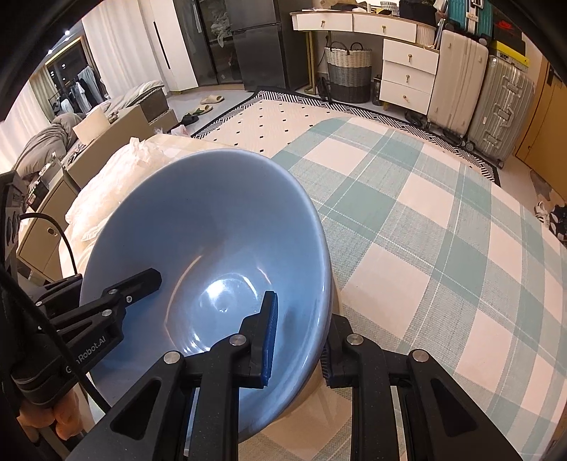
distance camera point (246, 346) 0.074 meters
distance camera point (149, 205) 0.149 meters
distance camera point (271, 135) 1.249 meters
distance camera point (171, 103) 2.046 meters
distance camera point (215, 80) 1.923 meters
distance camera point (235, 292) 0.172 meters
